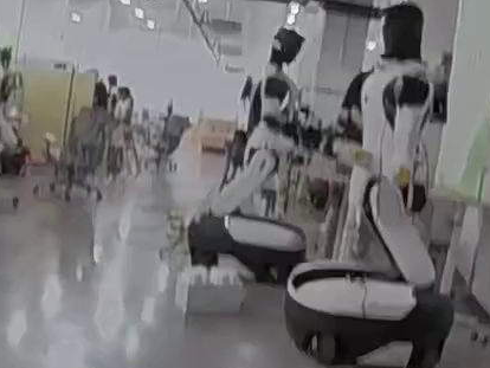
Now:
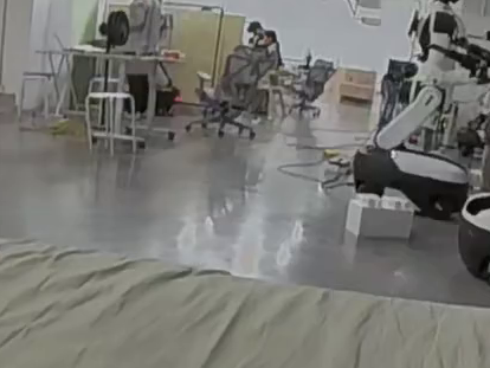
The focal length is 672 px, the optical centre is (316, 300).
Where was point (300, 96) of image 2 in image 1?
[155, 150]
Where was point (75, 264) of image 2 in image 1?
out of view
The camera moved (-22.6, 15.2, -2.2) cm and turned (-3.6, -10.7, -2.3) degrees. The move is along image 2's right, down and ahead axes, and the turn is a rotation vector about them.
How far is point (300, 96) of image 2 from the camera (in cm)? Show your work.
In image 1: (155, 150)
Lens distortion: too large to triangulate
Estimated depth ~ 661.9 cm
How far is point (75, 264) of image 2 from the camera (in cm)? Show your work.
In image 1: out of view, so can't triangulate
Estimated depth ~ 94.5 cm
